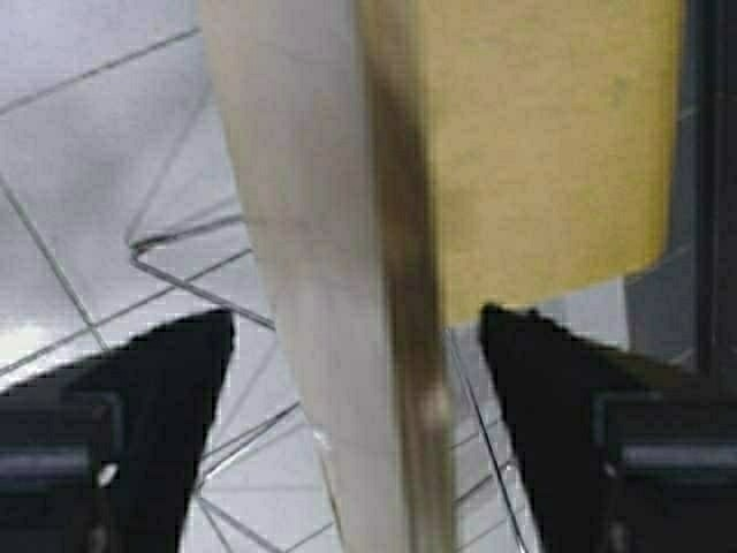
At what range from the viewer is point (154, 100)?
82.0cm

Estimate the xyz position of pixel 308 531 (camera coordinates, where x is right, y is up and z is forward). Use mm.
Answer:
(-91, -359, 1165)

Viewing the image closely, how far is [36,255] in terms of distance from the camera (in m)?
0.830

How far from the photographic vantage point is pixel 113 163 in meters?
0.828

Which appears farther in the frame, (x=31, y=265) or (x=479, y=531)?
(x=479, y=531)

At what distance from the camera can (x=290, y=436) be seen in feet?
3.548

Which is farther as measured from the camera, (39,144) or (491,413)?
(491,413)

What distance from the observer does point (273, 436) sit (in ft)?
3.513

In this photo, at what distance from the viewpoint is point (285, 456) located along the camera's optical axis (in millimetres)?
1089

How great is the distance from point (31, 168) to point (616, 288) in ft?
2.952

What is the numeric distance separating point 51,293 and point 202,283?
0.172 m

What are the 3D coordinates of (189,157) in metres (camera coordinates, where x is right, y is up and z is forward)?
(-0.201, 0.157, 0.861)

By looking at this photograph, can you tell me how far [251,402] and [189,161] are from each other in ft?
1.125

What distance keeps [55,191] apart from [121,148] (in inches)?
3.27

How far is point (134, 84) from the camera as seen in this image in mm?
803

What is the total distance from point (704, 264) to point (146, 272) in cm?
94.8

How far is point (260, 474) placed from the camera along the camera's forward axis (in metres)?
1.081

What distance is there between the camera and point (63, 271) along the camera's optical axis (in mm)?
850

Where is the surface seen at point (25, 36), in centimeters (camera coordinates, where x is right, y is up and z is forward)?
(-33.1, 25.3, 74.0)

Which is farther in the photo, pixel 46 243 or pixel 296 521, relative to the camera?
pixel 296 521

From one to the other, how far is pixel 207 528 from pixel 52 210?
50.7 centimetres
